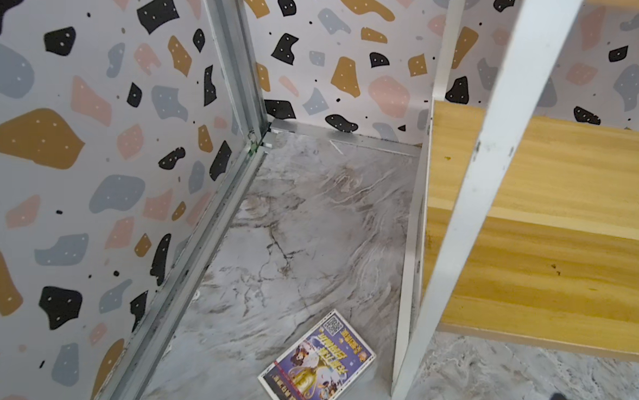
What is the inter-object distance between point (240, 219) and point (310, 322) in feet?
0.503

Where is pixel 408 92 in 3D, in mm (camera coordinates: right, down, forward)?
(119, -130, 469)

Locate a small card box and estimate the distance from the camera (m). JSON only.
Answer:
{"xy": [317, 372], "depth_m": 0.322}

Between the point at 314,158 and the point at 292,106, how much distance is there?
3.34 inches

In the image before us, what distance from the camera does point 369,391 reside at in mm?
324

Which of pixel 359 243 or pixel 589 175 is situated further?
pixel 359 243

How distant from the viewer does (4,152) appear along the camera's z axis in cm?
30.6

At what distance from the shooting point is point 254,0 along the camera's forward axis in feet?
1.486

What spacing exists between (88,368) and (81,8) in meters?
0.304

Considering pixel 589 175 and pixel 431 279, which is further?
pixel 589 175

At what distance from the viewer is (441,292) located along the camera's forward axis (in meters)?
0.184

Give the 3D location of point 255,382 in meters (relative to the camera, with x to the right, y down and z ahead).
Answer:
(-0.054, 0.154, 0.340)

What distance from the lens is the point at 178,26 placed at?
0.435m

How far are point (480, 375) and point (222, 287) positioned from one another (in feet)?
0.893

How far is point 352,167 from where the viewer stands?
50.0cm

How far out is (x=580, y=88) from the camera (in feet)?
1.304

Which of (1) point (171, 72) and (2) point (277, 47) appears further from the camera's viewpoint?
(2) point (277, 47)

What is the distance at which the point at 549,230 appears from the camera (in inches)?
8.71
